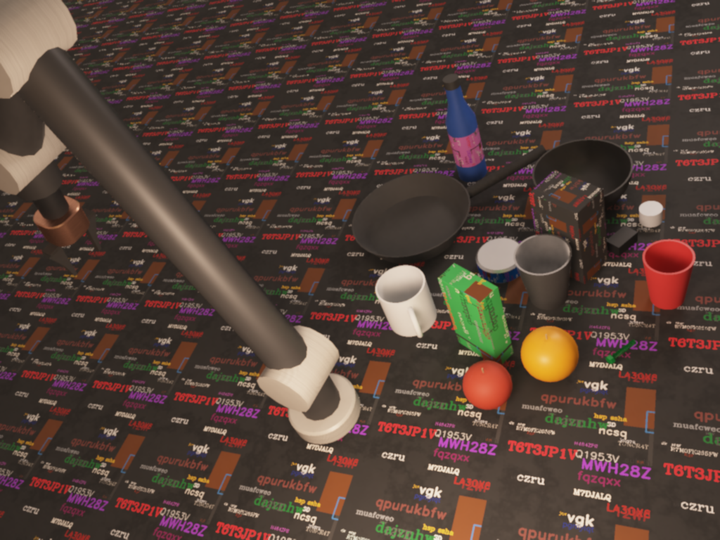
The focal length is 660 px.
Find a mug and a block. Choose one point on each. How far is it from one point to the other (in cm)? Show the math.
Mug: at (410, 310), depth ≈ 108.5 cm
Block: at (621, 240), depth ≈ 112.2 cm
Offset across the image ≈ 37.9 cm
Depth offset = 112.2 - 108.5 = 3.7 cm
Total distance = √(offset across the image² + depth offset²) = √(37.9² + 3.7²) = 38.1 cm
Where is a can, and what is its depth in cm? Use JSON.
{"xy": [498, 261], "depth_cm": 115.8}
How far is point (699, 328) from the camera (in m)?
0.99
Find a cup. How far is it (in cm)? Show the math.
Location: (668, 261)
Opposite edges: (669, 240), (669, 309)
Apparent size = 309 - 240 = 69 px
Actual size ≈ 10.7 cm
Distance from the camera = focal length × actual size / apparent size = 660 × 10.7 / 69 = 102.3 cm
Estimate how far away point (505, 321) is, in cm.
100.4
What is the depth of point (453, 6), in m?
1.92
